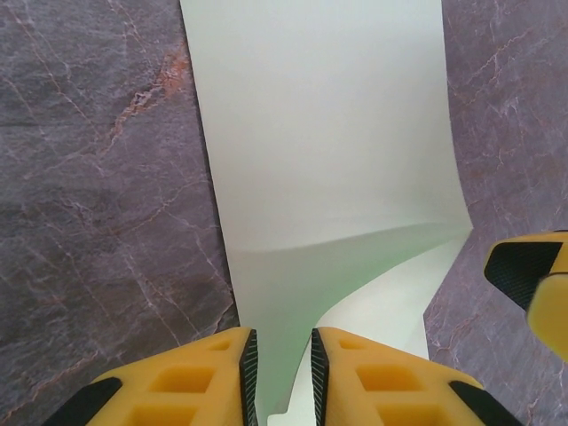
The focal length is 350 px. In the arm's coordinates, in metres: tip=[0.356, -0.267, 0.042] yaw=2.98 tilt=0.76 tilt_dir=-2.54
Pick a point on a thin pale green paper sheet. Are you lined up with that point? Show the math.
Thin pale green paper sheet: pixel (322, 95)
Spot straight below the gripper: (237, 320)
Offset right in the image ≈ 0.038 m
Offset up in the image ≈ 0.084 m
Image right, in the arm's axes = (cos(yaw), sin(yaw)) = (cos(2.98), sin(2.98)) = (-0.987, 0.161)
Image up, in the arm's axes = (-sin(yaw), cos(yaw)) = (-0.161, -0.987)
Move = offset right * image right + offset up * image up = 0.038 * (-0.987, 0.161) + 0.084 * (-0.161, -0.987) = (-0.051, -0.077) m
Target = tip + move = (0.356, -0.267) + (-0.051, -0.077) = (0.305, -0.344) m
Length of the move = sqrt((-0.051)^2 + (-0.077)^2) = 0.092 m
Lined up (within 0.02 m)? 0.092 >= 0.02, so no
